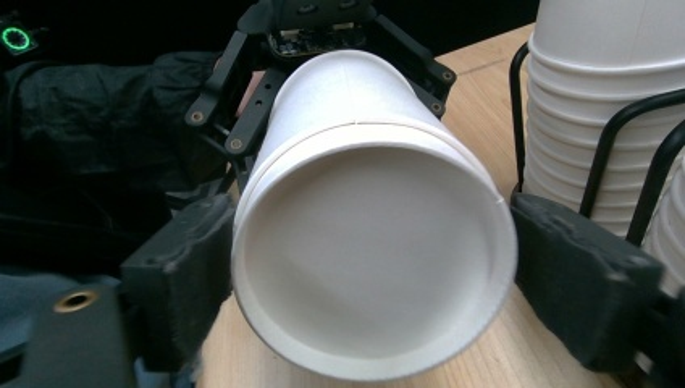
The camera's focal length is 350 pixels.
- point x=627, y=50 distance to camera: 0.15 metres
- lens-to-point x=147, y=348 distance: 0.07 metres
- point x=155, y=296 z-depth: 0.06 metres
